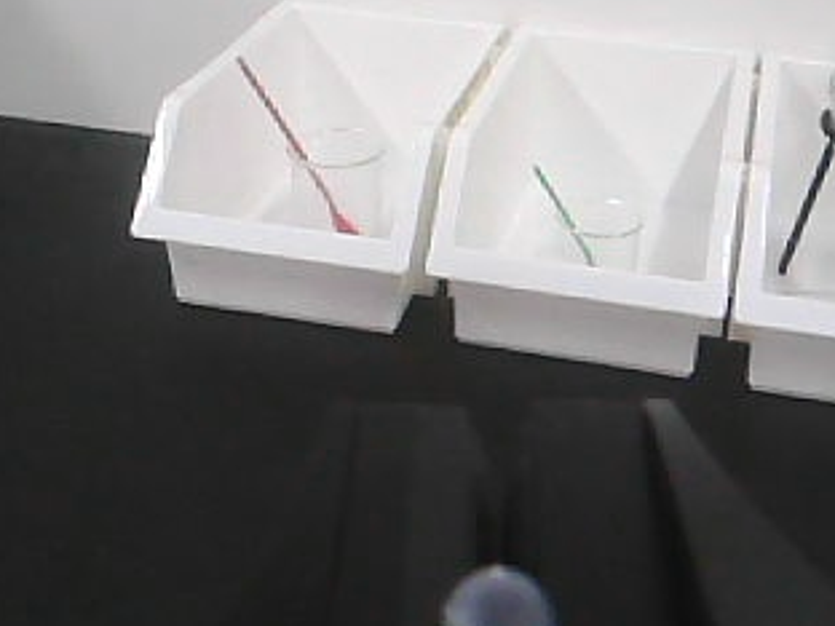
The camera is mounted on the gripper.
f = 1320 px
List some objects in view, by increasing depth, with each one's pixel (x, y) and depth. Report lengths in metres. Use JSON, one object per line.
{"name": "white plastic bin", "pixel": [215, 180], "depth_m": 0.739}
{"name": "white plastic bin", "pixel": [662, 129], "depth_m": 0.841}

